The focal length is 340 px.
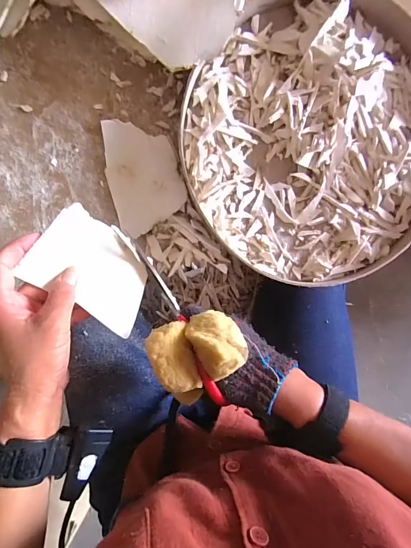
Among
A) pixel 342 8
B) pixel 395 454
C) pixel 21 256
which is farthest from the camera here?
pixel 342 8

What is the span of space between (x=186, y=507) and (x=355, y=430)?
151 millimetres

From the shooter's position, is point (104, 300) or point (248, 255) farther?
point (248, 255)

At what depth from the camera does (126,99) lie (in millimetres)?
409

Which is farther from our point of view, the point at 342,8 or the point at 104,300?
the point at 342,8

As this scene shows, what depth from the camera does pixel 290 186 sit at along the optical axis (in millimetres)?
409

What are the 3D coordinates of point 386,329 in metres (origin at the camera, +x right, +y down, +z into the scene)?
(0.505, 0.159, 0.890)

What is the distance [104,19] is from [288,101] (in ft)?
0.65

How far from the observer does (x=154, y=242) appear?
415 millimetres

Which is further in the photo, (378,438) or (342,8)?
(342,8)

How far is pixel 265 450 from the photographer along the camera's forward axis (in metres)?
0.28

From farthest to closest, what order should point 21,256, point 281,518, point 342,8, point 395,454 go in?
1. point 342,8
2. point 21,256
3. point 395,454
4. point 281,518

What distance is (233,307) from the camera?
0.55m

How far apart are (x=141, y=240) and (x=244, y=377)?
209mm

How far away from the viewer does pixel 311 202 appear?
1.325 feet

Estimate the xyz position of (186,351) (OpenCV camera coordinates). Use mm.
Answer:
(-14, 67, 280)

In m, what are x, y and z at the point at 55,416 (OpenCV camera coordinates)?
(-0.127, 0.124, 0.287)

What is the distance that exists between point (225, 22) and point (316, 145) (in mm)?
140

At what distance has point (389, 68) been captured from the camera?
390 mm

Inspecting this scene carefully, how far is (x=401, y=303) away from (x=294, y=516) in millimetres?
826

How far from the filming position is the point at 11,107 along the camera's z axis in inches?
15.97

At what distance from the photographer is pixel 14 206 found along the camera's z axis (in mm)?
411

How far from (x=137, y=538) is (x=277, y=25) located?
0.50 m
